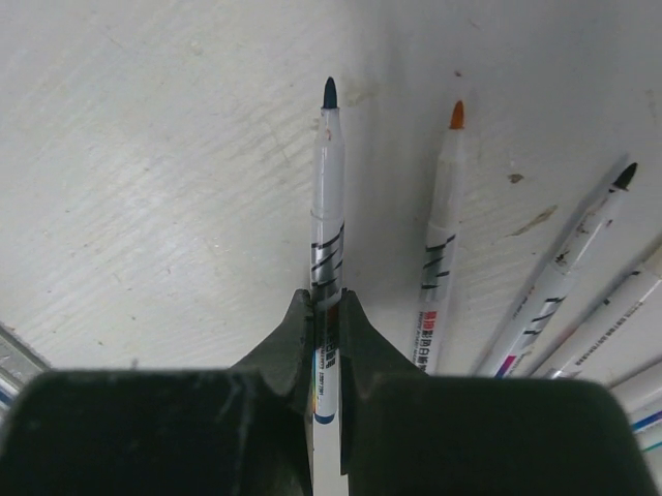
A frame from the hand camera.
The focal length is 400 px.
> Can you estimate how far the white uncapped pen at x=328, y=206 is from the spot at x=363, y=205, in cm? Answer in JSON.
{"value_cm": 2.2}
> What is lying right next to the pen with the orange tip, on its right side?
A white pen with a black tip lies to the right of the orange-tipped one.
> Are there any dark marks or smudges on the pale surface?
Yes, there are a few small brownish marks on the surface.
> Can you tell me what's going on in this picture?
A black gripper is at the bottom of the view, with a white felt-tip pen with a dark tip between its jaws. More white pens are lined up to the right on a pale, scuffed surface.
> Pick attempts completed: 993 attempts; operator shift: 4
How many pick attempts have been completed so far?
993 attempts
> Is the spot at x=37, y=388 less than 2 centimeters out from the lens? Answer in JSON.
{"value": false}
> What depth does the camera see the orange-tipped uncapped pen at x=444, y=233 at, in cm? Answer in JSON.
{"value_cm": 12.5}
